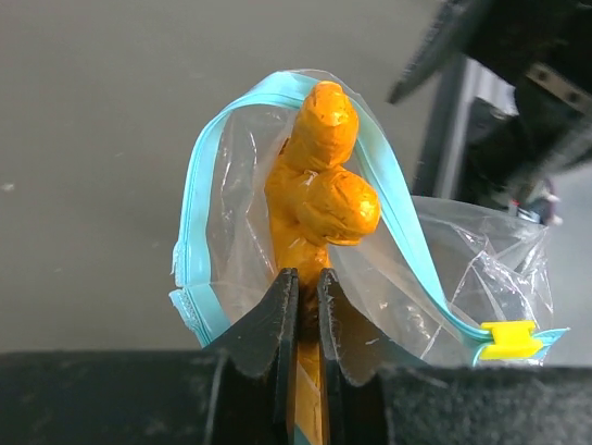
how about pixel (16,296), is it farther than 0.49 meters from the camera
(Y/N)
N
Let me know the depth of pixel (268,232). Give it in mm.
145 millimeters
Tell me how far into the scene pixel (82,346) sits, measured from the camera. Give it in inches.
11 inches
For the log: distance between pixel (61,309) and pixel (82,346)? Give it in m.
0.03 meters
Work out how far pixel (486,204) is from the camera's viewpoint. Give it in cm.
46 centimeters
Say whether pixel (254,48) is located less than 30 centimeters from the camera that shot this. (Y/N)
N
